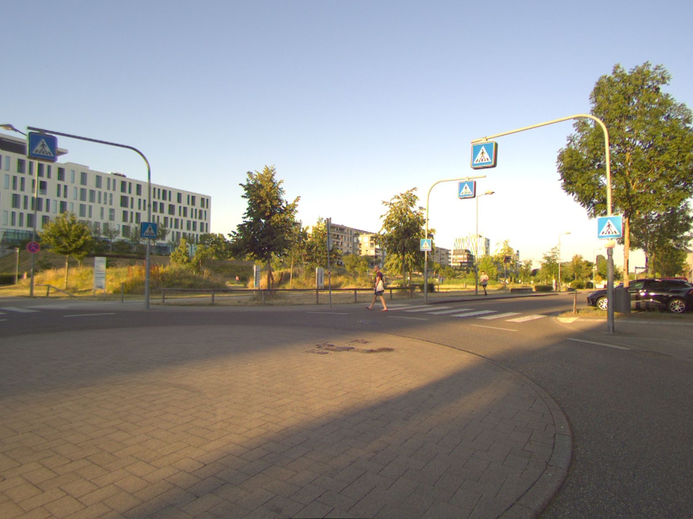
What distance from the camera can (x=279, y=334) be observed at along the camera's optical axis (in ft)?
29.8

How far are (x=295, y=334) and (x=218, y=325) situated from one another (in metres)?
2.51

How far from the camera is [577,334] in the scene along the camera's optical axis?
10654 millimetres

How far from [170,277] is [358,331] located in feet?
78.9

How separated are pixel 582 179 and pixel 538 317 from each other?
18.6 feet

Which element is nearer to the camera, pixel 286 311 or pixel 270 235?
pixel 286 311

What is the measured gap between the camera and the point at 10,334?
8.80 metres

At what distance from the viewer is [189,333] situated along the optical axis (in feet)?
30.6

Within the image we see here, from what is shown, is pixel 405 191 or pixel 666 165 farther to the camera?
pixel 405 191

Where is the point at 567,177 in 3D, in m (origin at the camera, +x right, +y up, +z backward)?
(9.40, 3.35, -18.61)

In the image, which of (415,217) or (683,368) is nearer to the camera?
(683,368)

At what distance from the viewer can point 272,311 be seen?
14.5 metres

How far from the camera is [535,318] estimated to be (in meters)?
14.4

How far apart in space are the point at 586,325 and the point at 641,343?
3151 mm

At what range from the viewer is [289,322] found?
1134cm

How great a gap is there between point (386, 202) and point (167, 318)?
18030mm

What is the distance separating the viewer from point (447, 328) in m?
10.9

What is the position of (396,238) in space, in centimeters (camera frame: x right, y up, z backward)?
(314, 131, -2744)

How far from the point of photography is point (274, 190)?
21649mm

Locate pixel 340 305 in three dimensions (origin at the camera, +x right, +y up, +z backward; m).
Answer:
(-0.26, -1.77, -16.83)

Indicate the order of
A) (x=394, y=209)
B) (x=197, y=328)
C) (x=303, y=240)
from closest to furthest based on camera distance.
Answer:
(x=197, y=328)
(x=394, y=209)
(x=303, y=240)

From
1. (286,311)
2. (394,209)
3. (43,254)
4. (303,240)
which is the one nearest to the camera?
(286,311)

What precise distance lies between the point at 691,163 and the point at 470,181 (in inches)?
336
